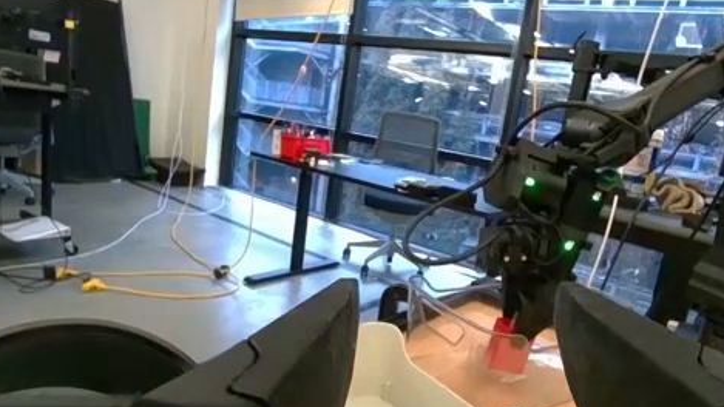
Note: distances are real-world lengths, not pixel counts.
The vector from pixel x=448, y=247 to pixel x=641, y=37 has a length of 183 cm.
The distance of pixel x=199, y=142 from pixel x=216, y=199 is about 64 cm.
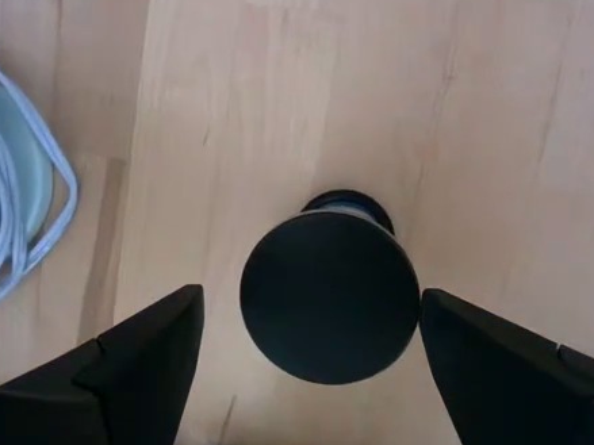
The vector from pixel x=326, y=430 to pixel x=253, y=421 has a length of 4 cm.
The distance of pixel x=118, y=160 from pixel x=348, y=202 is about 12 cm.
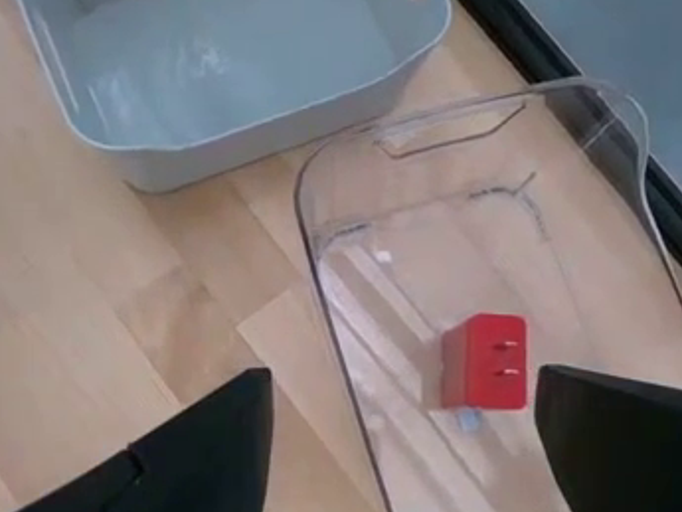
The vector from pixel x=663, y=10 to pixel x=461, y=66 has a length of 129 cm.
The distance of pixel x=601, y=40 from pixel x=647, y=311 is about 120 cm.
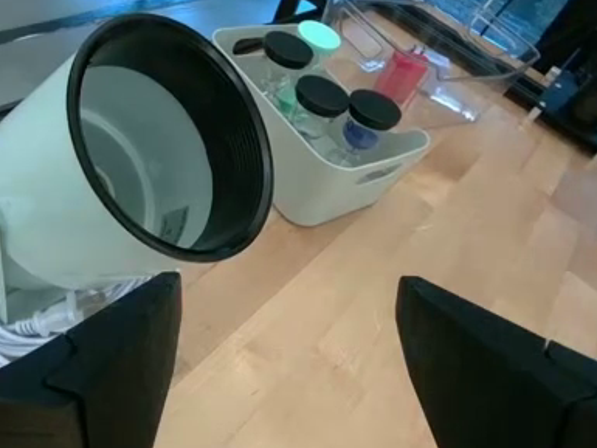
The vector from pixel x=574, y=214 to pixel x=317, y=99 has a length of 41 cm.
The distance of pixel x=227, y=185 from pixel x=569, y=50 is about 105 cm.
